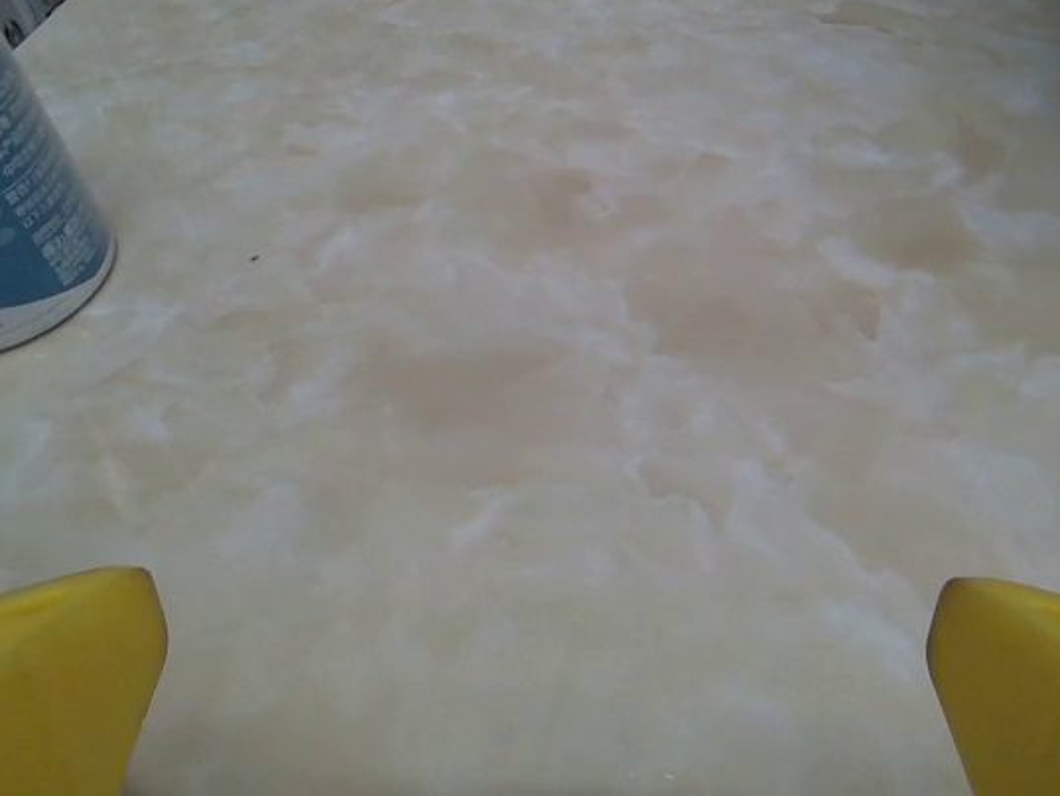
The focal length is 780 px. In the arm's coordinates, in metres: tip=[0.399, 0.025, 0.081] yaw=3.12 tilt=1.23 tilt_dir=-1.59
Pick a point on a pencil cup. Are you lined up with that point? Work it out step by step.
Pencil cup: at (0, 188)
Spot straight below the gripper: (540, 770)
Gap right in the picture ≈ -0.138 m
Gap up in the picture ≈ 0.117 m
Picture right, in the arm's axes = (cos(yaw), sin(yaw)) = (cos(3.12), sin(3.12)) = (-1.000, 0.022)
Picture up, in the arm's axes = (-sin(yaw), cos(yaw)) = (-0.022, -1.000)
Move = gap right × picture right + gap up × picture up = -0.138 × (-1.000, 0.022) + 0.117 × (-0.022, -1.000) = (0.135, -0.120) m
New position = tip + move = (0.399, 0.025) + (0.135, -0.120) = (0.534, -0.095) m
Distance to move = √(0.135² + (-0.120)²) = 0.181 m
Lined up (within 0.02 m)? 0.181 ≥ 0.02, so no
